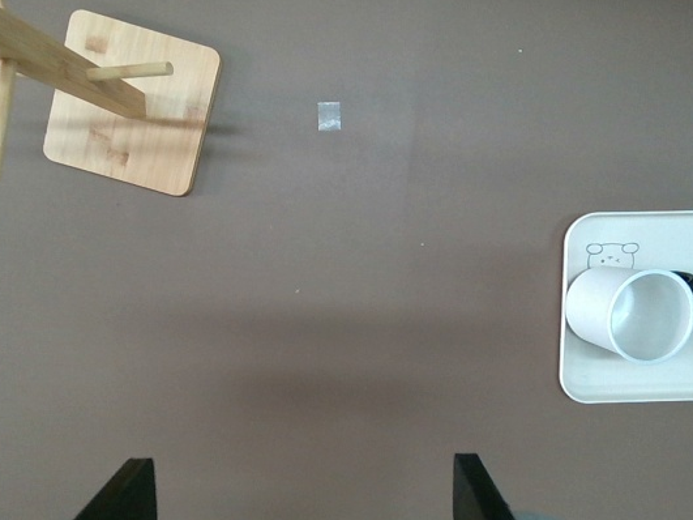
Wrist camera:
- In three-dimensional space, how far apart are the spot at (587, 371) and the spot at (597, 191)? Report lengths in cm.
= 20.5
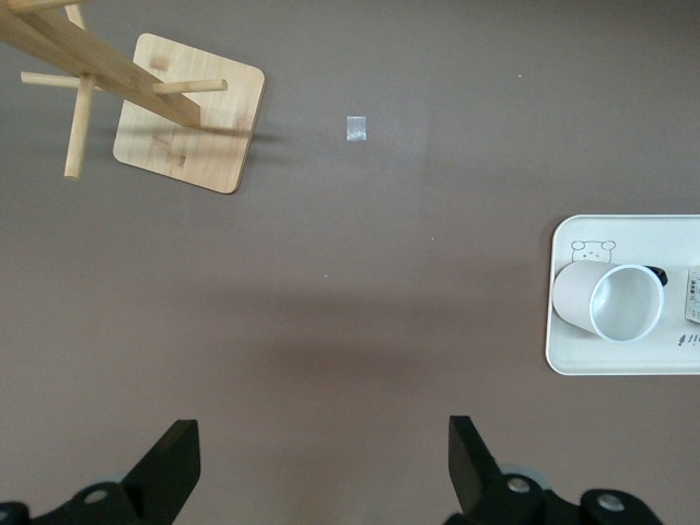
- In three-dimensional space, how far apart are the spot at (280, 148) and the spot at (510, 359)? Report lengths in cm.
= 41.7
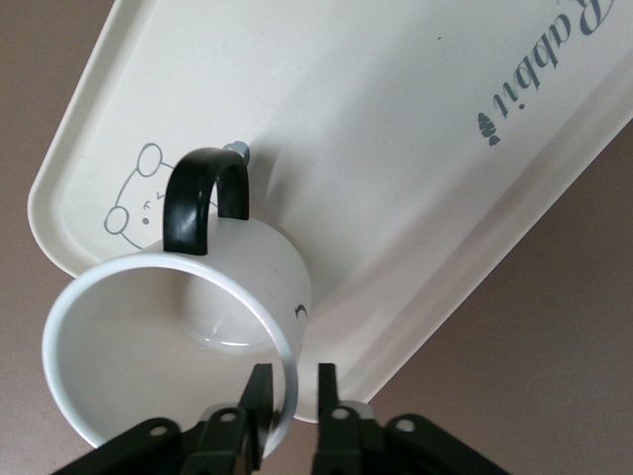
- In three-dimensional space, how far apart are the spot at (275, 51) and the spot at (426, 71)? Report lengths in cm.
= 7.3
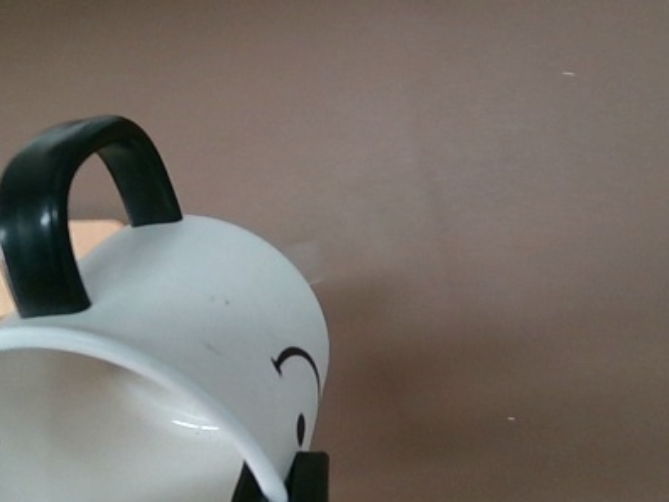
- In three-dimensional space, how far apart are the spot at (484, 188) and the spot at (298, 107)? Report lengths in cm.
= 13.8
